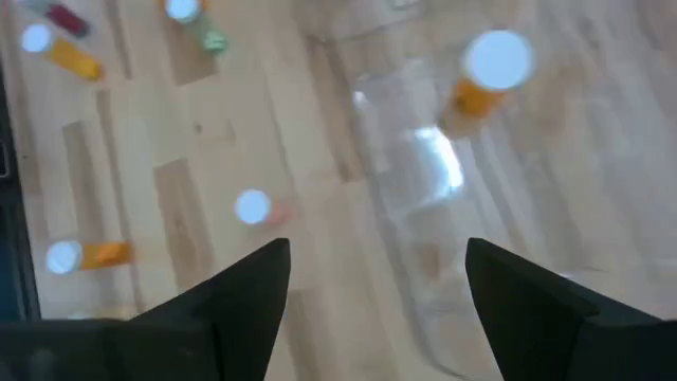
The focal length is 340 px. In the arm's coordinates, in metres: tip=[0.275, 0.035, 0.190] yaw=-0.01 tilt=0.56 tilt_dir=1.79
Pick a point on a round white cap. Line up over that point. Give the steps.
Round white cap: at (252, 204)
Spot straight below the gripper: (385, 254)
Error right in the picture ≈ -0.098 m
Error up in the picture ≈ 0.038 m
Picture right, in the arm's axes = (cos(yaw), sin(yaw)) = (cos(-0.01), sin(-0.01)) = (1.000, -0.010)
Picture up, in the arm's axes = (-sin(yaw), cos(yaw)) = (0.010, 1.000)
Move = error right × picture right + error up × picture up = -0.098 × (1.000, -0.010) + 0.038 × (0.010, 1.000) = (-0.098, 0.039) m
Target = tip + move = (0.275, 0.035) + (-0.098, 0.039) = (0.177, 0.074) m
Distance to move = √((-0.098)² + 0.039²) = 0.105 m
Lined up already (within 0.02 m)? 0.105 ≥ 0.02, so no
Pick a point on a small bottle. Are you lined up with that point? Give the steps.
Small bottle: at (40, 42)
Spot straight below the gripper: (385, 254)
Error right in the picture ≈ -0.291 m
Error up in the picture ≈ 0.180 m
Picture right, in the arm's axes = (cos(yaw), sin(yaw)) = (cos(-0.01), sin(-0.01)) = (1.000, -0.010)
Picture up, in the arm's axes = (-sin(yaw), cos(yaw)) = (0.010, 1.000)
Move = error right × picture right + error up × picture up = -0.291 × (1.000, -0.010) + 0.180 × (0.010, 1.000) = (-0.289, 0.183) m
Target = tip + move = (0.275, 0.035) + (-0.289, 0.183) = (-0.014, 0.218) m
Distance to move = √((-0.289)² + 0.183²) = 0.342 m
Lined up (within 0.02 m)? 0.342 ≥ 0.02, so no
